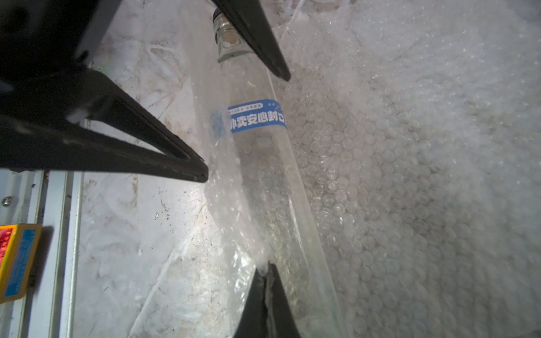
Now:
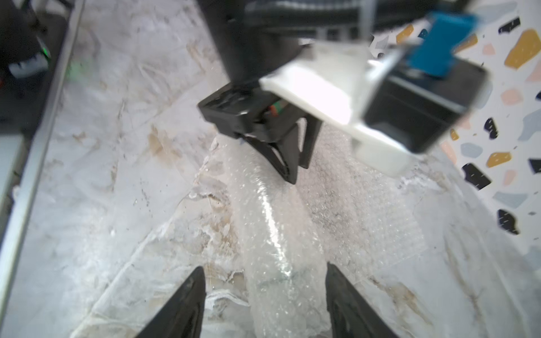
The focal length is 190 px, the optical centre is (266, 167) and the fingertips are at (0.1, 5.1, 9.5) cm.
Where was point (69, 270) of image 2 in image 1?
[110, 292]
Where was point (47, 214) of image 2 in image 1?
[90, 235]
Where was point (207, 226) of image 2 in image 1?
[232, 241]
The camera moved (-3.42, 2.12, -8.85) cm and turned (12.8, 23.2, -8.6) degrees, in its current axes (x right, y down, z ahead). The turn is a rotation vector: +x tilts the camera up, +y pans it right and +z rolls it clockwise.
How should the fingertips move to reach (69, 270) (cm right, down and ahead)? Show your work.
In image 1: (110, 292)
Lens distortion: small
Without the rotation = (110, 292) rotated by (-12.8, -23.2, 8.6) degrees = (-274, 462)
Disparity in x = -274 - 69 = -343 px
Pixels from centre = -274 - 266 = -540 px
Depth = (focal length * move right - pixels from centre * move ahead) / disparity = (190 * (-3.42) - (-540) * (-8.85)) / (-343) = (-649.8 - 4779) / (-343) = -5428.8 / (-343) = 15.8 cm
Right of the camera: about -16.5 cm
Down from the camera: about 8.1 cm
From the fingertips = (right, down, depth) - fingertips = (-16.5, 8.1, 15.8) - (0.1, 5.1, 9.5) = (-16.6, 3.0, 6.3) cm
Between the fingers? no
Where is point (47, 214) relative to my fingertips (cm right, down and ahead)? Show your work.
In image 1: (90, 235)
Lens distortion: small
Without the rotation = (90, 235) rotated by (-12.8, -23.2, 8.6) degrees = (-261, 313)
Disparity in x = -261 - 47 = -308 px
Pixels from centre = -261 - 266 = -527 px
Depth = (focal length * move right - pixels from centre * move ahead) / disparity = (190 * (-3.42) - (-527) * (-8.85)) / (-308) = (-649.8 - 4663.95) / (-308) = -5313.75 / (-308) = 17.3 cm
Right of the camera: about -20.0 cm
Down from the camera: about 4.0 cm
From the fingertips = (right, down, depth) - fingertips = (-20.0, 4.0, 17.3) - (0.1, 5.1, 9.5) = (-20.1, -1.1, 7.8) cm
Between the fingers? no
